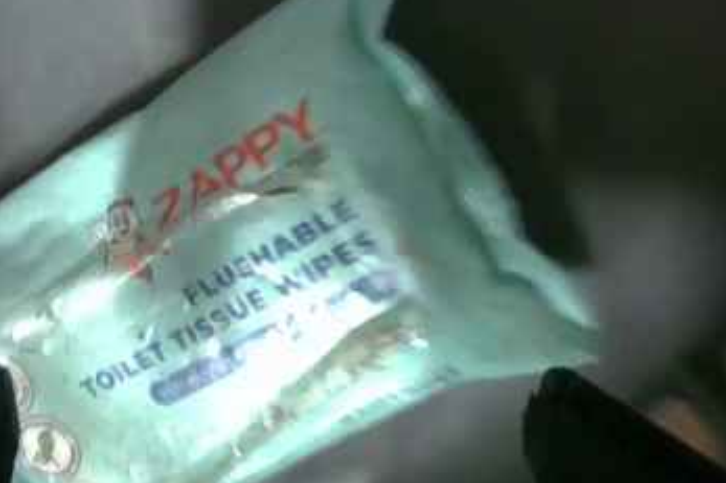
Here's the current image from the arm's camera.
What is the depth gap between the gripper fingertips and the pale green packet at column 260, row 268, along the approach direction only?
Close to 2.2 cm.

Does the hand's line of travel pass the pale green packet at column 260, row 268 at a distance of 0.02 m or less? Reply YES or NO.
YES

